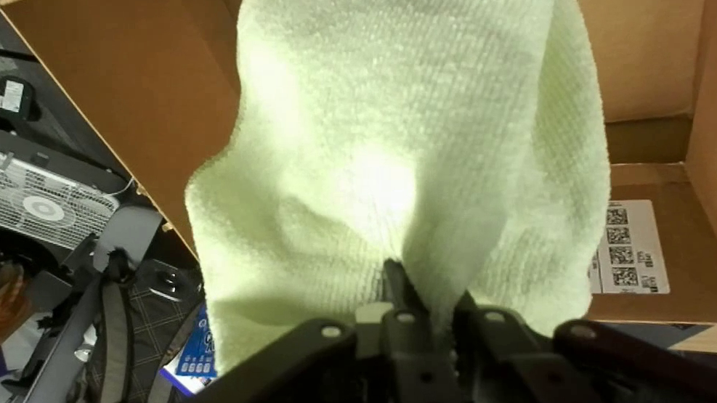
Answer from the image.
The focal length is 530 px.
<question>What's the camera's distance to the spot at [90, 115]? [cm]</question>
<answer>39.9</answer>
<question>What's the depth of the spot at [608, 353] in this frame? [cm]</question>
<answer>11.5</answer>
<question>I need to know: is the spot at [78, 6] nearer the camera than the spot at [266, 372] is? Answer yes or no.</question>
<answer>No</answer>
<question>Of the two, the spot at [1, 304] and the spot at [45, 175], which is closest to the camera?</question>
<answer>spot at [45, 175]</answer>
